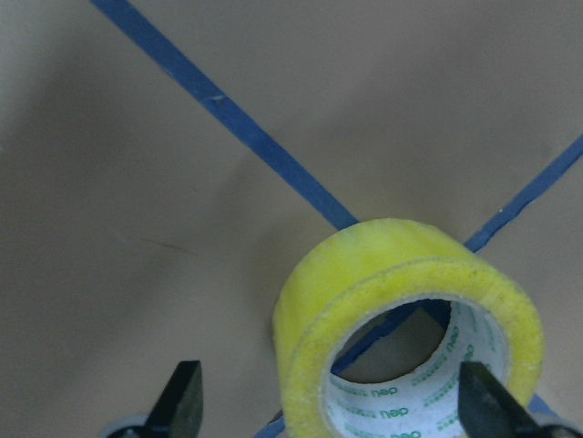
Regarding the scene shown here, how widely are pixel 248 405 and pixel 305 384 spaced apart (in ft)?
0.257

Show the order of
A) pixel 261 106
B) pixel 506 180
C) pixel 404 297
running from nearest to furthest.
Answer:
pixel 404 297
pixel 261 106
pixel 506 180

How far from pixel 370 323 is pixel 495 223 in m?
0.083

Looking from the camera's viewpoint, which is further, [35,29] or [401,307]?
[401,307]

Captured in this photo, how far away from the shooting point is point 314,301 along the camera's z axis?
0.173m

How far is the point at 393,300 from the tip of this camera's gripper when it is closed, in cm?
3.7

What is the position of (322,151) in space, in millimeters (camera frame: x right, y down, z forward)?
(13, -32, 195)

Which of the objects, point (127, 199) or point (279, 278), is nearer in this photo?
point (127, 199)

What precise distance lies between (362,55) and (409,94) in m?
0.028

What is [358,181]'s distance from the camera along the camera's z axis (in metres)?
0.202

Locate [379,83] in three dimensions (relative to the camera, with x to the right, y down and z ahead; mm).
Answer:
(38, -61, 190)

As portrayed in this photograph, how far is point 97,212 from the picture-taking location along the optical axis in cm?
19.1

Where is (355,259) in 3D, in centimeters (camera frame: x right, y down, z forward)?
(2.6, 1.6, 17.8)

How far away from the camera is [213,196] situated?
0.195 meters

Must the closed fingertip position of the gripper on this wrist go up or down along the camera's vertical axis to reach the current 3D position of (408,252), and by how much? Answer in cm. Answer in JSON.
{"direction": "up", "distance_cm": 4.5}

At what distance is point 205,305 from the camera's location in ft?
0.694

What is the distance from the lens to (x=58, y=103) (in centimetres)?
17.6

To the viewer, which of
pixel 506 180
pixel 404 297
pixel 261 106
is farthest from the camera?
pixel 506 180

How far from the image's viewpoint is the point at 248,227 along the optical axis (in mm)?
202

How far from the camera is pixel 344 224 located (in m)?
0.208

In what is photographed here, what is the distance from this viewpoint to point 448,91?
19.5 cm

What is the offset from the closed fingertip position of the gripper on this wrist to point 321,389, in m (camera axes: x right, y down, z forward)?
(-0.001, 0.011, 0.012)

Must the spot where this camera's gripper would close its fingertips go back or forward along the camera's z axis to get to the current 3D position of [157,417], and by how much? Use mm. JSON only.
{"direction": "back", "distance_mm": 48}

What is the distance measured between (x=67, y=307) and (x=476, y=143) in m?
0.212

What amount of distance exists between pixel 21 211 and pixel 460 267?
7.38 inches

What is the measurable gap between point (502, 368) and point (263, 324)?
11.3 cm

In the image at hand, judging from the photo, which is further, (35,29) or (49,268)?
(49,268)
